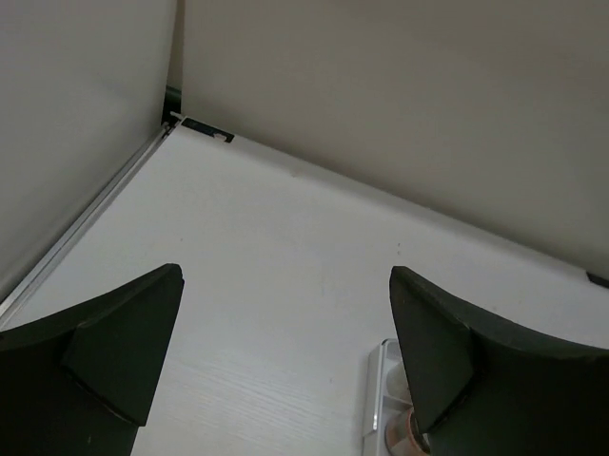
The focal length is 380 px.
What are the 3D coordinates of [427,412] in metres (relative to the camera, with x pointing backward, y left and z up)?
(-0.105, -0.037, -0.052)

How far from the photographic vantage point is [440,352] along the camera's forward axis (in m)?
0.096

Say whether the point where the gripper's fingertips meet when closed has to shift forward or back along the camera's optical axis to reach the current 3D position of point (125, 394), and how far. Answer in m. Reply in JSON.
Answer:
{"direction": "back", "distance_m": 0.047}

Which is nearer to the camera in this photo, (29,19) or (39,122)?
(29,19)

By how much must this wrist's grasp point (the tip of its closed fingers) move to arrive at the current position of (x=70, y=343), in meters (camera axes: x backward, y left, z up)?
(0.071, 0.043, -0.007)

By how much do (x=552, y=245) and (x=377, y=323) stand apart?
541 mm

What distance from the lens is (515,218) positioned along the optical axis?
829mm

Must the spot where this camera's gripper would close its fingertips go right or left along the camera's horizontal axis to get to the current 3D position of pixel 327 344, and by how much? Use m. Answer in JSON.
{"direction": "right", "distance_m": 0.051}

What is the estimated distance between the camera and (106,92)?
0.566m

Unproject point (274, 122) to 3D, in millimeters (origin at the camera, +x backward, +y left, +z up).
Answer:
(-790, 48, 232)

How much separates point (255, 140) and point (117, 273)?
0.432m

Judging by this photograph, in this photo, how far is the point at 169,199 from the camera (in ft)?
2.124

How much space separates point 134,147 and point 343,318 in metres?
0.514

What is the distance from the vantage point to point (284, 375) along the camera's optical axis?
0.506m

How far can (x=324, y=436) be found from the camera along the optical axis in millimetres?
470

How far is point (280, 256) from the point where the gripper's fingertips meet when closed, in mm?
487

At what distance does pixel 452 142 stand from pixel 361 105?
19.6 centimetres

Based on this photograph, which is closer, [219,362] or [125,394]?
[125,394]

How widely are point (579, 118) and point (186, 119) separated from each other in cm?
75.5

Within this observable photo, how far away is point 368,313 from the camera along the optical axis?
2.002 ft

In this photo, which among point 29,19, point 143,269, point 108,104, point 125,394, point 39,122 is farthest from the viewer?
point 108,104

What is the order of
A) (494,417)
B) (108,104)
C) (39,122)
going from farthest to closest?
(108,104)
(39,122)
(494,417)

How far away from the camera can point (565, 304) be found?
2.515 feet

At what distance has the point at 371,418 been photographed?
0.470 meters

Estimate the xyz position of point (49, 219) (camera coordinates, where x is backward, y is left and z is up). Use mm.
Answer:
(-544, 364, 17)

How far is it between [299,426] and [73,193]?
0.478 metres

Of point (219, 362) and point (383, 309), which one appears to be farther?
point (383, 309)
